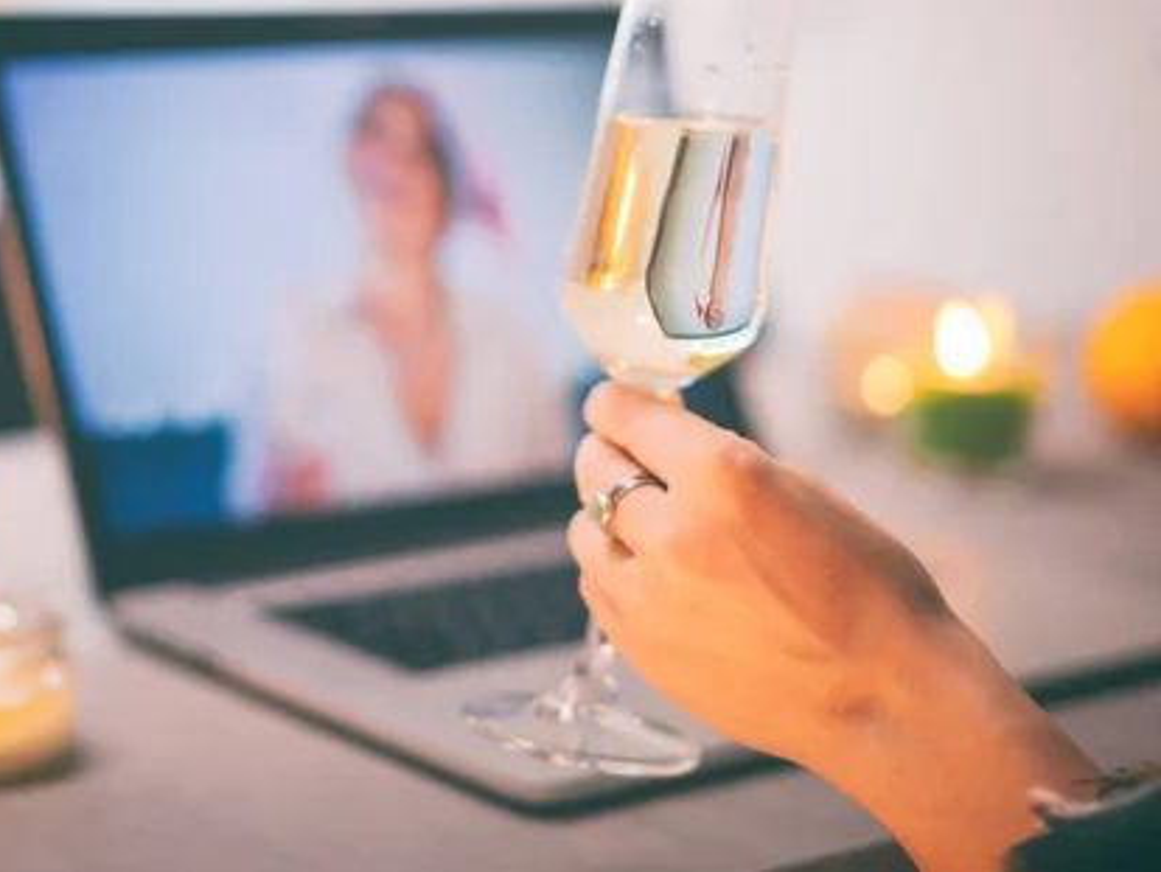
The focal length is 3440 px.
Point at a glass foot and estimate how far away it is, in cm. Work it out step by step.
Pixel: (581, 736)
Endpoints: (464, 710), (696, 761)
Size in pixels = √((696 - 464)² + (761 - 710)²) = 238 px
Physical size ≈ 6.9 cm
Distance = focal length × physical size / size in pixels = 3440 × 6.9 / 238 = 99.7 cm
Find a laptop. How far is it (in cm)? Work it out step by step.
Pixel: (323, 349)
Endpoints: (200, 18), (497, 797)
Size in pixels = √((497 - 200)² + (797 - 18)²) = 834 px
Physical size ≈ 29.0 cm
Distance = focal length × physical size / size in pixels = 3440 × 29.0 / 834 = 119.6 cm
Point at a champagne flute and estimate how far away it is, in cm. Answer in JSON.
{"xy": [666, 264], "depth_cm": 97.7}
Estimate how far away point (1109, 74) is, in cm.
169.4
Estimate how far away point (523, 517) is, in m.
1.239
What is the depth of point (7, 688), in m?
0.987
